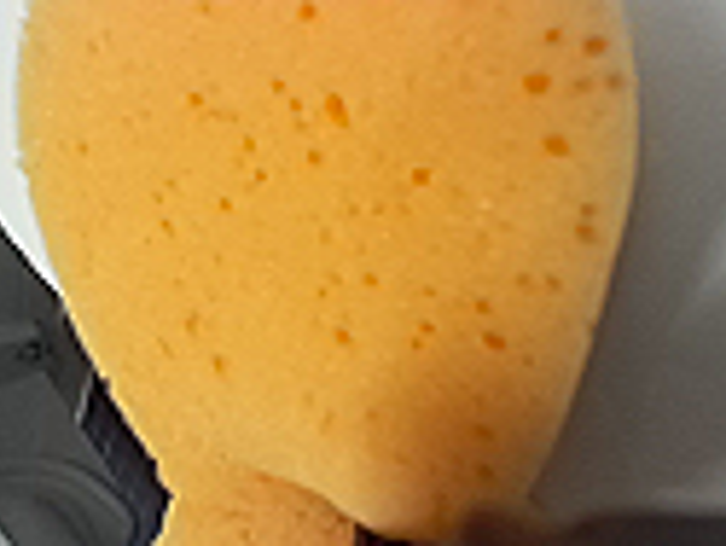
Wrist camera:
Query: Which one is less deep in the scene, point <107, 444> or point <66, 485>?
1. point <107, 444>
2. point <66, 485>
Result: 2
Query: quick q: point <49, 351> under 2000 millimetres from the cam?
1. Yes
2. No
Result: 1
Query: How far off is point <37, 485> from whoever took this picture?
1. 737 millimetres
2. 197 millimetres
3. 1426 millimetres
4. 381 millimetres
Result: 1
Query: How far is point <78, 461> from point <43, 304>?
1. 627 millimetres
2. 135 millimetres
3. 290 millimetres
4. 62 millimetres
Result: 3
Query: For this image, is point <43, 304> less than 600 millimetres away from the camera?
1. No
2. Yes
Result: 1
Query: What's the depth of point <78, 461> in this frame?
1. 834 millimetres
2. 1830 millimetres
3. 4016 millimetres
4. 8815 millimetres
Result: 1
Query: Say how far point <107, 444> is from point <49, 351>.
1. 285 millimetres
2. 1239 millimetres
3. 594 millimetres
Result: 1
